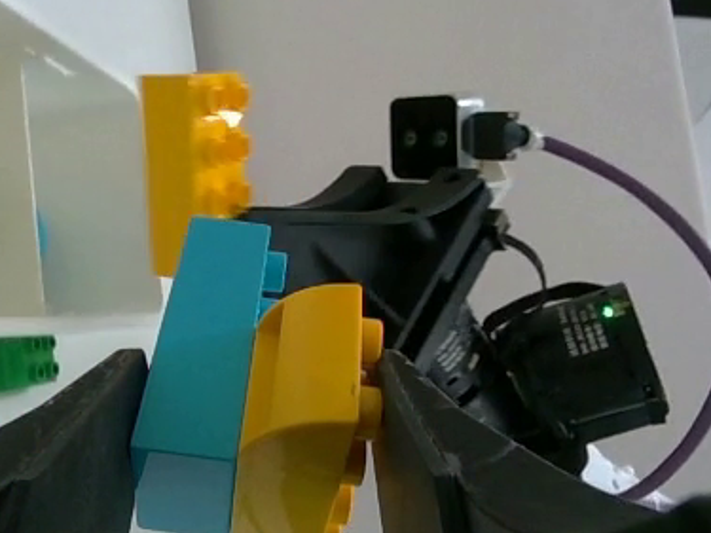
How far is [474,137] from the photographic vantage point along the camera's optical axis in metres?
0.356

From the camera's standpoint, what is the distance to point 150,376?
135mm

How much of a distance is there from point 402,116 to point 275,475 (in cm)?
27.0

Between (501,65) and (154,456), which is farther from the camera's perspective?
(501,65)

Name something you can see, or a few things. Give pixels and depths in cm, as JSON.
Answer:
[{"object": "curved yellow brick", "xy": [304, 431], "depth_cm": 12.3}, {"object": "blue brick", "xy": [203, 367], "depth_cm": 13.9}]

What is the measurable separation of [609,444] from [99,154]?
640 mm

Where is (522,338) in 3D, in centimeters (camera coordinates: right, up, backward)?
(7.6, -3.3, -34.6)

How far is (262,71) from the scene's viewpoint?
2.984 feet

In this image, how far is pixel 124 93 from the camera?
41.8 cm

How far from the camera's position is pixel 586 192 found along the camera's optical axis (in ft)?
2.767

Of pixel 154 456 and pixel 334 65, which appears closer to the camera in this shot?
pixel 154 456

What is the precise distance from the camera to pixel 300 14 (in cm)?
90.5

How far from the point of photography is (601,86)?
2.781 ft

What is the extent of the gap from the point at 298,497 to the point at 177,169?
0.413ft

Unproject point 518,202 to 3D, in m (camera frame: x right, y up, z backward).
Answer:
(0.182, 0.072, -0.853)

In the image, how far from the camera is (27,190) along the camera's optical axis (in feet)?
1.123

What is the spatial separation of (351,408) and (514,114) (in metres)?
0.271

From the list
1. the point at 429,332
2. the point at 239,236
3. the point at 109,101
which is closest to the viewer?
the point at 239,236
